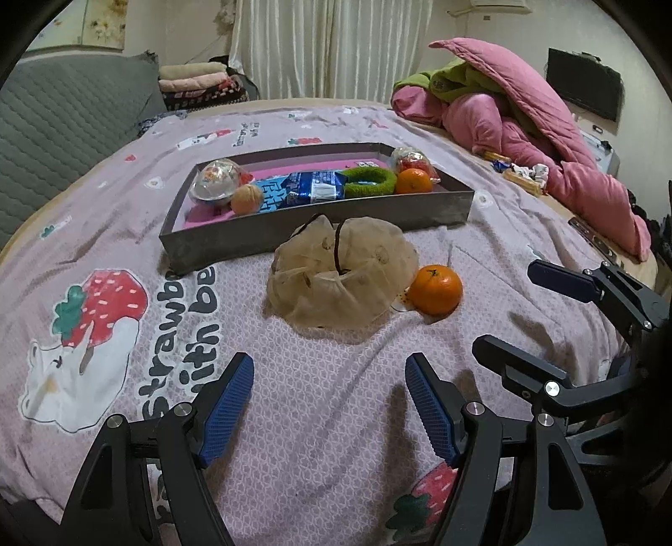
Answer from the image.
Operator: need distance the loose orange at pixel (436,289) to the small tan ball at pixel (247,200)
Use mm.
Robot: 178 mm.
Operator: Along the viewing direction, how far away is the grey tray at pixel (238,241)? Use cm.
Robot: 18.9 cm.
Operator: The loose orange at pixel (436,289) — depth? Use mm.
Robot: 160 mm.
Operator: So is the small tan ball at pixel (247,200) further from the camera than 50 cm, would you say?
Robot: No.
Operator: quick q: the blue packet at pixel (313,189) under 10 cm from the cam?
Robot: No.
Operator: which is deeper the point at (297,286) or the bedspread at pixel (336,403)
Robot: The point at (297,286).
